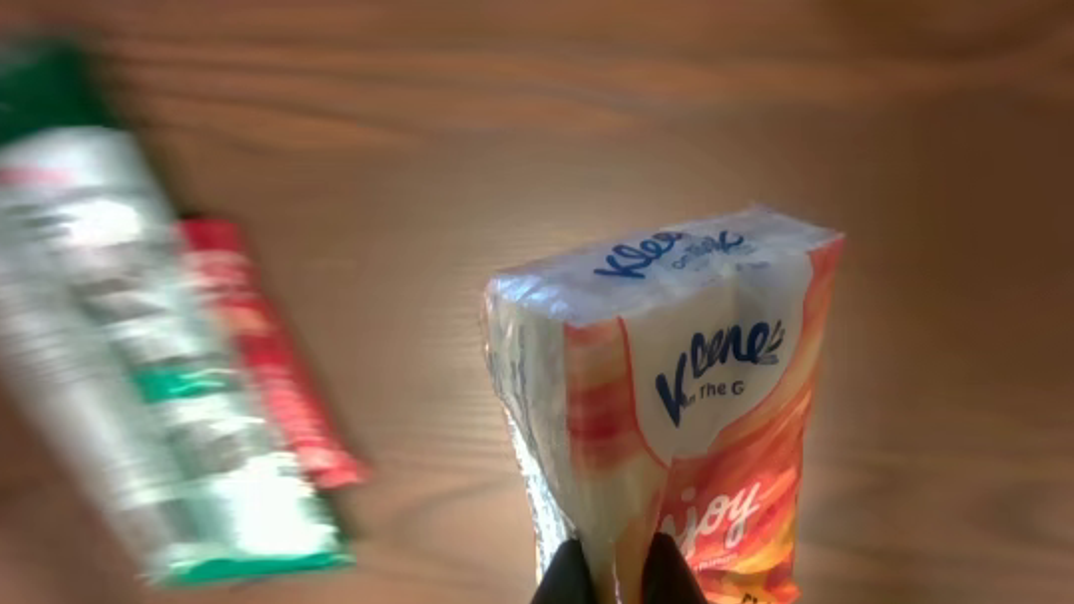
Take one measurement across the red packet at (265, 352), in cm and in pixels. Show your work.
Actual size ≈ 15.8 cm
Opposite edges: (197, 220), (336, 488)
Size in pixels = √((336 - 197)² + (488 - 220)²) = 302 px
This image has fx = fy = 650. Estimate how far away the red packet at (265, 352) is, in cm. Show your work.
Distance = focal length × actual size / size in pixels = 650 × 15.8 / 302 = 34.0 cm
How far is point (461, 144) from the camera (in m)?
0.28
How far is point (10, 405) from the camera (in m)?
0.39
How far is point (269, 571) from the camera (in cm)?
39.5
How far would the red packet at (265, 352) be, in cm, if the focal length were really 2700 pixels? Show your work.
Distance = focal length × actual size / size in pixels = 2700 × 15.8 / 302 = 141.3 cm
